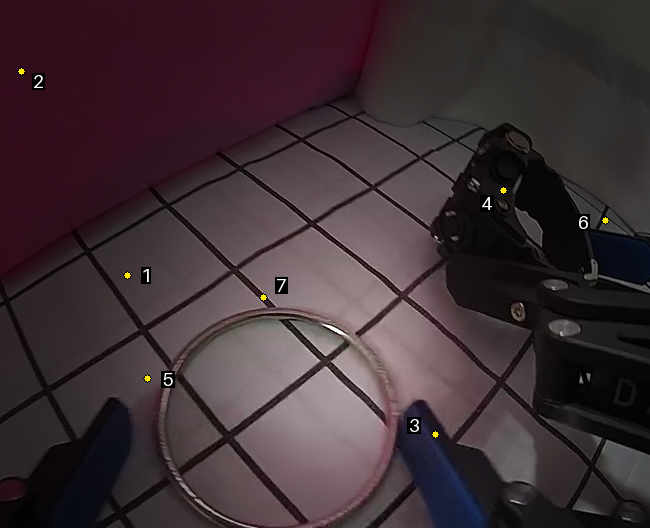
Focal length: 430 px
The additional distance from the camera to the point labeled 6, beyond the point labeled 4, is 8 cm.
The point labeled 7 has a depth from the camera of 15 cm.
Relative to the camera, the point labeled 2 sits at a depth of 9 cm.
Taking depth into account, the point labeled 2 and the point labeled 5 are 10 cm apart.
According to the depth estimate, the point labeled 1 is 15 cm from the camera.
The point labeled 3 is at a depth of 10 cm.
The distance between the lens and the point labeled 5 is 12 cm.
